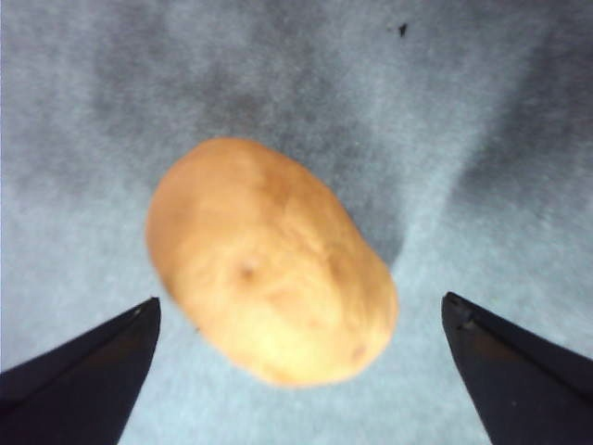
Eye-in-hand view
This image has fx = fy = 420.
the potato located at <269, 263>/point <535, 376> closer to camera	point <535, 376>
